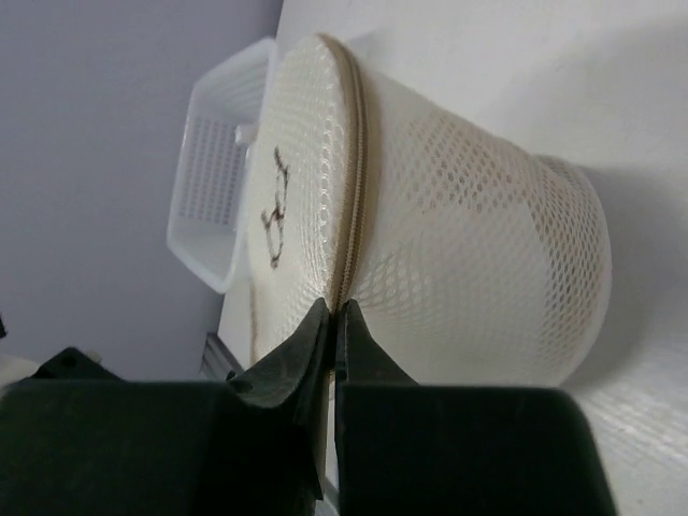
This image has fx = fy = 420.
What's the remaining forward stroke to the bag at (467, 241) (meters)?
0.020
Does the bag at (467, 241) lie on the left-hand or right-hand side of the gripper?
right
